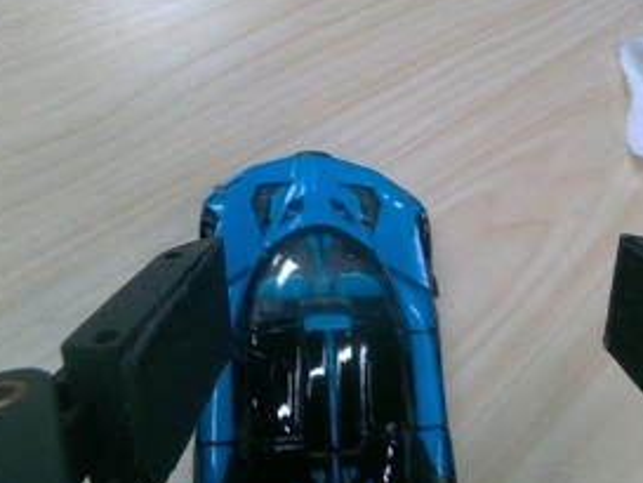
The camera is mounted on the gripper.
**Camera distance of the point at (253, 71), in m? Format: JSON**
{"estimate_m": 0.198}

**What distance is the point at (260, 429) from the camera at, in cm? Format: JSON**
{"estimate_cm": 12.1}

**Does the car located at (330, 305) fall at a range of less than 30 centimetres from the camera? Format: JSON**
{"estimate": true}

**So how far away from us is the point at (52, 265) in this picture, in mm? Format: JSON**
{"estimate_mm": 159}

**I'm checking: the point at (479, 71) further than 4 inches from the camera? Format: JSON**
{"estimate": true}

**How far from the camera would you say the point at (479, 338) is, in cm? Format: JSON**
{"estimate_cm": 16.3}

